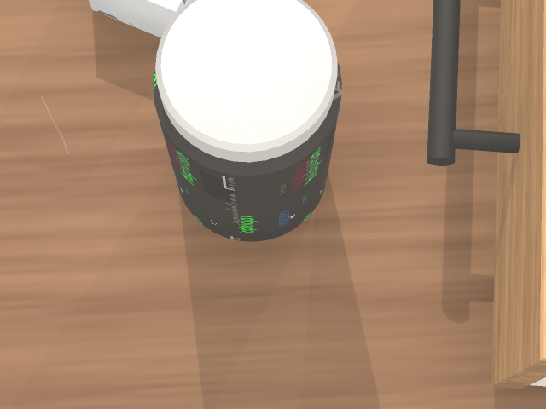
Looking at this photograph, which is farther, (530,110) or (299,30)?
(530,110)

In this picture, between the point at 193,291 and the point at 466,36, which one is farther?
the point at 466,36

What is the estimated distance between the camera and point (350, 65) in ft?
1.624

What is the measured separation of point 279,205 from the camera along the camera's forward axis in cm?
41.9

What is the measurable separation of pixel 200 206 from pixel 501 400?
0.488 ft

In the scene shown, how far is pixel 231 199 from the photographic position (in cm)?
40.5

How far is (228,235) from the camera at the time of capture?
462 mm

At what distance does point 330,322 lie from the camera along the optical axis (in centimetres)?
46.4

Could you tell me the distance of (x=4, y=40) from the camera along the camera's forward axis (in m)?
0.498

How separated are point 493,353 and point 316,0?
178 mm

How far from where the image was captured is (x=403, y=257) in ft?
1.547

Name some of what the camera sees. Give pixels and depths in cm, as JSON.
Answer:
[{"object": "jar", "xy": [248, 112], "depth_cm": 35.8}]

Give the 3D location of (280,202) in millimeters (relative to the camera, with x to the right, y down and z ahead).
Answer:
(3, -1, 414)

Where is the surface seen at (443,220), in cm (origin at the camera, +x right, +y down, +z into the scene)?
(7.4, 0.7, 47.6)

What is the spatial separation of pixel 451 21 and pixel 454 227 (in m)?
0.091

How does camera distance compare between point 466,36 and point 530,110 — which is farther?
point 466,36

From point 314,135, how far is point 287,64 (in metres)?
0.027

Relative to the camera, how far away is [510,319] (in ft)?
1.381
